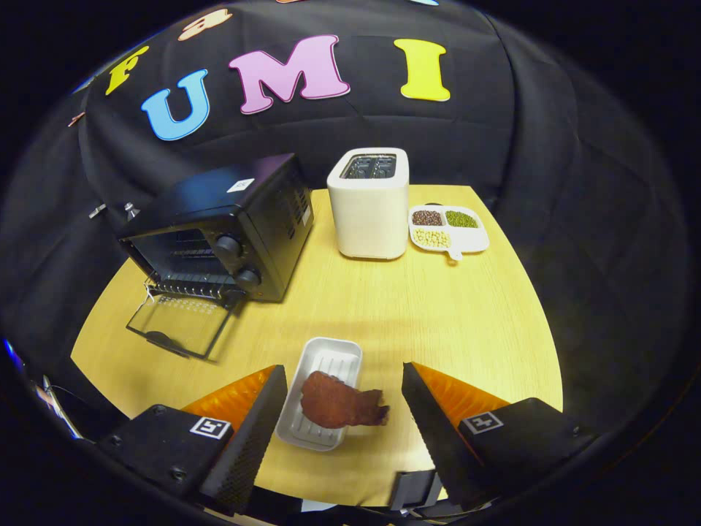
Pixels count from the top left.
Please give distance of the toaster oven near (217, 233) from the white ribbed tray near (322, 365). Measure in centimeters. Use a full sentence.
From the toaster oven near (217, 233) to the white ribbed tray near (322, 365) it is 22.9 cm.

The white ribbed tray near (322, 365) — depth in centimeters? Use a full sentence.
As far as I can tell, the white ribbed tray near (322, 365) is 26.2 cm from the camera.

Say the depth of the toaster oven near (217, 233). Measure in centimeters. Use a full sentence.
The toaster oven near (217, 233) is at a depth of 26.7 cm.

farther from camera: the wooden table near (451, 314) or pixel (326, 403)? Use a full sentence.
In this photo, of the wooden table near (451, 314) and pixel (326, 403), the more distant one is the wooden table near (451, 314).

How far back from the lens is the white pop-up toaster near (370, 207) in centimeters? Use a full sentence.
The estimated depth of the white pop-up toaster near (370, 207) from the camera is 34.1 cm.

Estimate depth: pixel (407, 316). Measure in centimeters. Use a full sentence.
In camera coordinates, pixel (407, 316) has a depth of 31.5 cm.

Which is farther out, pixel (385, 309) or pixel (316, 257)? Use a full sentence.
Out of pixel (385, 309) and pixel (316, 257), the one further from the camera is pixel (316, 257).

